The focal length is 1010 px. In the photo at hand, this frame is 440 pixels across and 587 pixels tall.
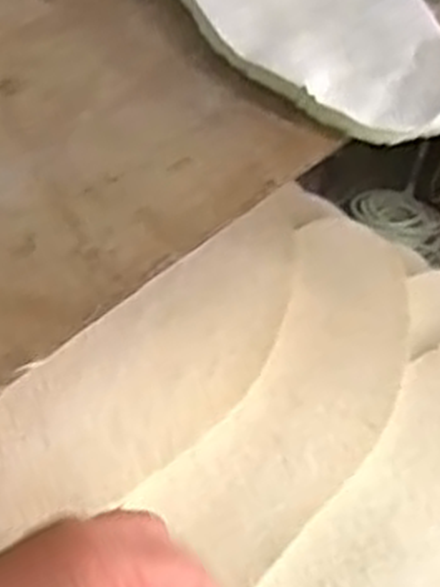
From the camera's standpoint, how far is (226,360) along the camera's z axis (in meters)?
0.462

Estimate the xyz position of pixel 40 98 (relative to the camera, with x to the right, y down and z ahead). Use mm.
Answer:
(-82, -89, 461)

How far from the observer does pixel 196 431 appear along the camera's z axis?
1.464ft

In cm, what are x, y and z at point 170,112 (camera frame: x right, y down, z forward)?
(-2.2, -8.2, 45.6)

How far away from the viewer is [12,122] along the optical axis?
45.2cm

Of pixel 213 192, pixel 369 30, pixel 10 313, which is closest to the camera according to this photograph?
pixel 10 313

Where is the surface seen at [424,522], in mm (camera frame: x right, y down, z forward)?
(92, 103, 459)

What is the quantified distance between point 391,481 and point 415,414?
0.037 m

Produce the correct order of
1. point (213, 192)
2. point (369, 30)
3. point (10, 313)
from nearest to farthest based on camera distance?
point (10, 313), point (213, 192), point (369, 30)

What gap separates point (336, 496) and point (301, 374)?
0.188 ft

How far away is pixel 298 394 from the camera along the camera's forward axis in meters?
0.465

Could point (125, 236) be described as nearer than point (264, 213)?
Yes

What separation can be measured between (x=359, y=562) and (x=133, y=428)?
11.5cm

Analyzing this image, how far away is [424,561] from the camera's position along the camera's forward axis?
451mm

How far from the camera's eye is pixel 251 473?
0.447m

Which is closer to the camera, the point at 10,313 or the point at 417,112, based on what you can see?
the point at 10,313

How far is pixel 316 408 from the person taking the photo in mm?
466

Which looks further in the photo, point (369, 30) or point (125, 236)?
point (369, 30)

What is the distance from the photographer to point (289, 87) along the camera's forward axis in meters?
0.447

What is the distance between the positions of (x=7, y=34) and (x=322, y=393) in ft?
0.756

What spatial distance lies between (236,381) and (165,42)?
167 millimetres

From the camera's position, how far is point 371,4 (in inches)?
19.04

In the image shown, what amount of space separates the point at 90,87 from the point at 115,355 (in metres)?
0.124
